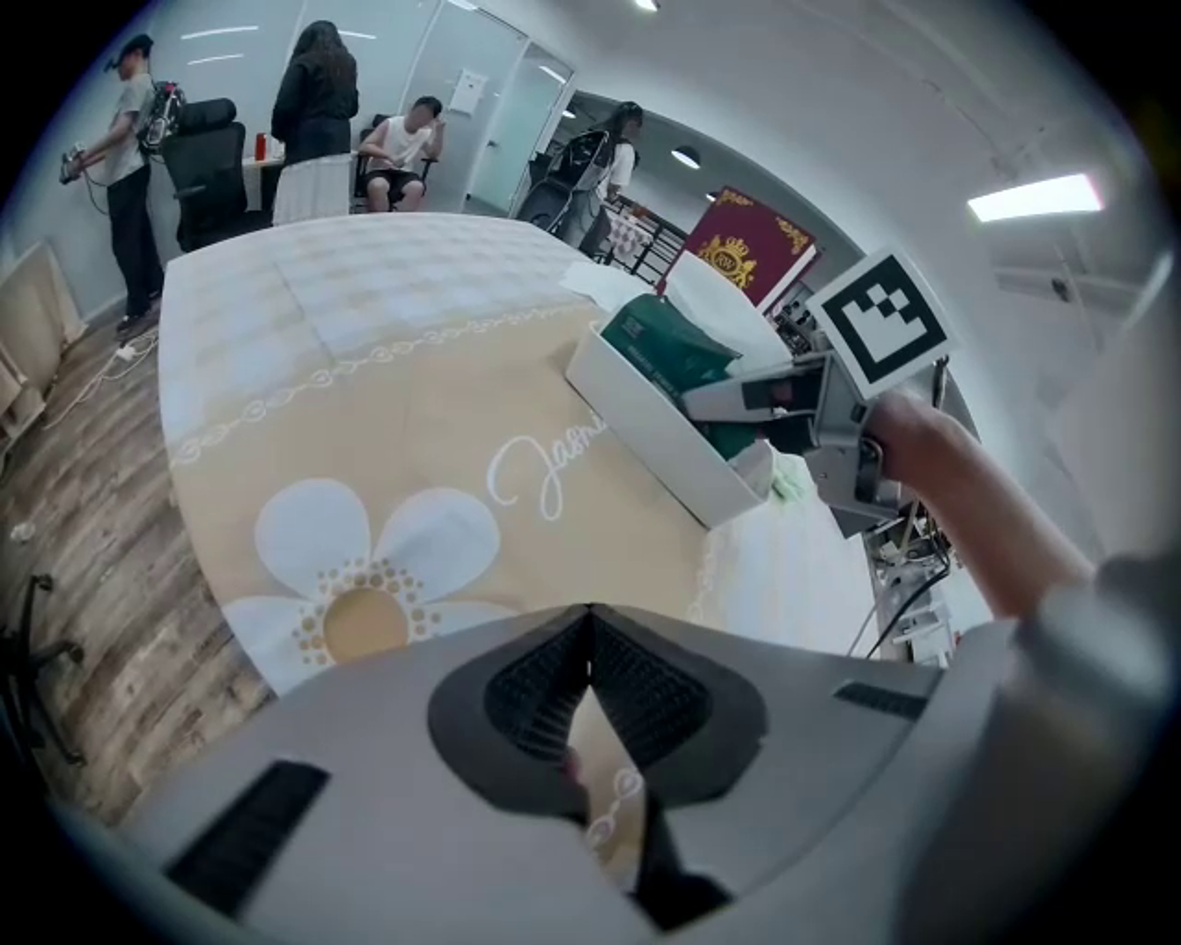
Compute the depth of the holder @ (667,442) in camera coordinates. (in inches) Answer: 9.0 in
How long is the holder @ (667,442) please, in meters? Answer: 0.202 m
